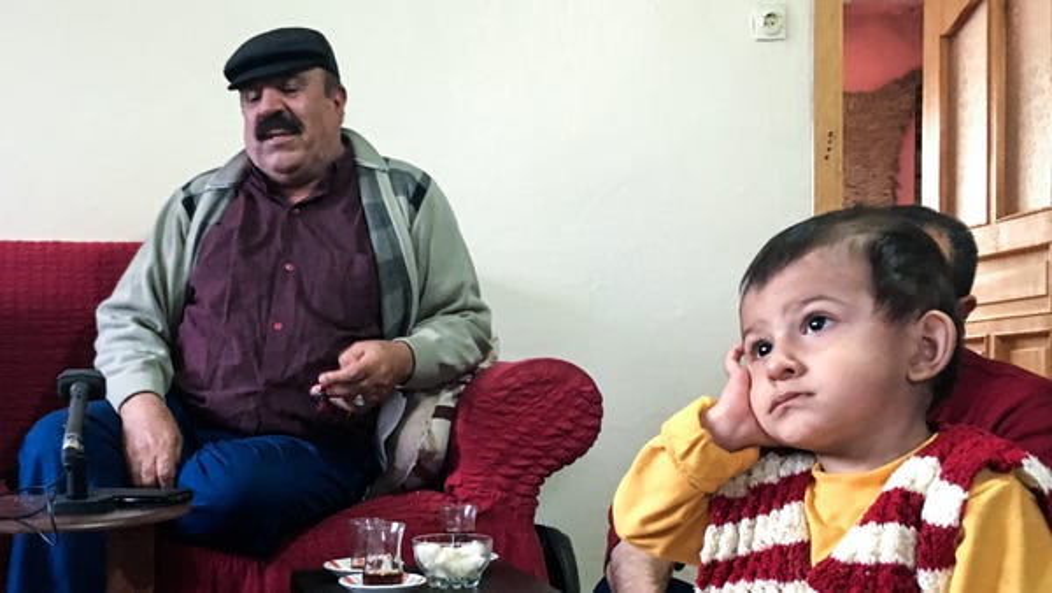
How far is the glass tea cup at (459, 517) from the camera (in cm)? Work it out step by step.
Opposite edges: (441, 517), (477, 517)
Real size ≈ 5.1 cm
Apparent size = 477 - 441 = 36 px
Focal length ≈ 1120 px
Distance from the camera = focal length · real size / apparent size = 1120 · 5.1 / 36 = 158.7 cm
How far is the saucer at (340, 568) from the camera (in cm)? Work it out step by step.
Opposite edges: (322, 565), (362, 571)
Real size ≈ 5.5 cm
Apparent size = √((362 - 322)² + (571 - 565)²) = 40 px
Distance from the camera = focal length · real size / apparent size = 1120 · 5.5 / 40 = 154.0 cm
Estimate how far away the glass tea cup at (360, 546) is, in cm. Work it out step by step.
Opposite edges: (375, 517), (351, 568)
Real size ≈ 7.6 cm
Apparent size = √((375 - 351)² + (568 - 517)²) = 56 px
Distance from the camera = focal length · real size / apparent size = 1120 · 7.6 / 56 = 152.0 cm
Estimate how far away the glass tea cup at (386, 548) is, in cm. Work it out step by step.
Opposite edges: (385, 519), (382, 585)
Real size ≈ 8.6 cm
Apparent size = √((385 - 382)² + (585 - 519)²) = 66 px
Distance from the camera = focal length · real size / apparent size = 1120 · 8.6 / 66 = 145.9 cm
